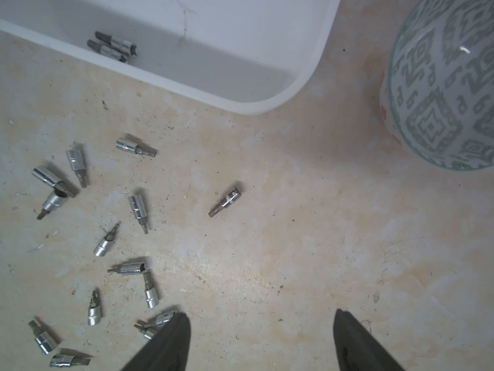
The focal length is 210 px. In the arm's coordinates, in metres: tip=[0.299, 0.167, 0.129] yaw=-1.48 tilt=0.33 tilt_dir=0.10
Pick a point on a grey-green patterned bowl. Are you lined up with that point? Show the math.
Grey-green patterned bowl: at (470, 90)
Where the gripper would land: (264, 232)
Error right in the image ≈ 0.174 m
Error up in the image ≈ 0.124 m
Image right, in the arm's axes = (cos(yaw), sin(yaw)) = (cos(-1.48), sin(-1.48)) = (0.091, -0.996)
Image up, in the arm's axes = (-sin(yaw), cos(yaw)) = (0.996, 0.091)
Move = error right × image right + error up × image up = 0.174 × (0.091, -0.996) + 0.124 × (0.996, 0.091) = (0.139, -0.162) m
Target = tip + move = (0.299, 0.167) + (0.139, -0.162) = (0.438, 0.005) m
Distance to move = √(0.139² + (-0.162)²) = 0.213 m
Lined up (within 0.02 m)? 0.213 ≥ 0.02, so no
